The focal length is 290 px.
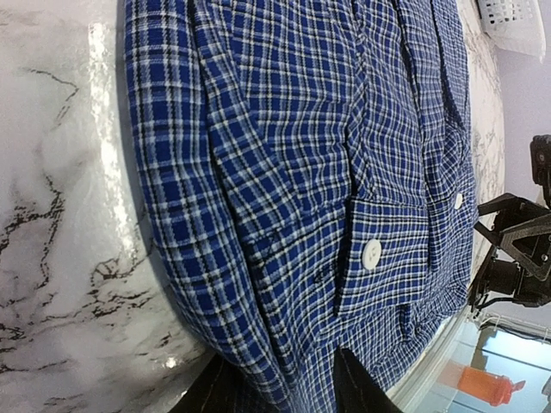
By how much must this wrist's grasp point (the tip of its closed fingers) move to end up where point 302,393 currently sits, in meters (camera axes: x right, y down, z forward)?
(0.007, 0.016, 0.004)

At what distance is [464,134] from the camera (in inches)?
6.80

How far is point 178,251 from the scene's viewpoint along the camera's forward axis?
67 mm

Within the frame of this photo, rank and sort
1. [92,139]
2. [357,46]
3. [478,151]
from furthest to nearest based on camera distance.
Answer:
[478,151] > [357,46] > [92,139]

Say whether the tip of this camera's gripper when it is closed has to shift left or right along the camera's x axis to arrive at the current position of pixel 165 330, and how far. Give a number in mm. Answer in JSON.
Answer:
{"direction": "left", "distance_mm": 36}

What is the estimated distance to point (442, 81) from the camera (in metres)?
0.173

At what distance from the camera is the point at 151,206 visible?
0.065m

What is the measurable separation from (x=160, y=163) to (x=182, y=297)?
3.5cm

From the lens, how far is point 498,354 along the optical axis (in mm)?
1989

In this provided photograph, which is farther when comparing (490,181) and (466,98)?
(490,181)

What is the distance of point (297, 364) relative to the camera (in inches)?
3.72

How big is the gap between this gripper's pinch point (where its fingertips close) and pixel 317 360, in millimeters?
20

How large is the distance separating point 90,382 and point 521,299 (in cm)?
57.5

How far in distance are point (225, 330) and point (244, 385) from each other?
0.93 inches

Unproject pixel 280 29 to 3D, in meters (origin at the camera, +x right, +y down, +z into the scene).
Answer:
(0.000, -0.060, 0.083)

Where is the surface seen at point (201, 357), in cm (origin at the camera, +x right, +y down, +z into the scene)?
(-2.7, 5.0, 8.9)

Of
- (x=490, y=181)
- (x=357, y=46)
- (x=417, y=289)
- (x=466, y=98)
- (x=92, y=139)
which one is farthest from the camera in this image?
(x=490, y=181)

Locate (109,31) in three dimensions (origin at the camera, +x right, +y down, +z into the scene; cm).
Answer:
(-4.5, -4.8, 5.7)

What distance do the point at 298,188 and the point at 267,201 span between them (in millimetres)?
15

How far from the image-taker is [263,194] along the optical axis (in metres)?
0.081

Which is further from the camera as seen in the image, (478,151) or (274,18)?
(478,151)

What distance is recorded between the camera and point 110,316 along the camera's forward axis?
0.068 meters

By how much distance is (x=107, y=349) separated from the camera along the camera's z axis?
6.7cm

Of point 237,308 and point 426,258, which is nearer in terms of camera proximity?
point 237,308

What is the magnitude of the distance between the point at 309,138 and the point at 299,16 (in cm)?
4.7

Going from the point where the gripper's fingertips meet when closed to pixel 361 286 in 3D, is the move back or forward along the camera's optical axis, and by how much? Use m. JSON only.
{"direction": "forward", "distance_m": 0.022}
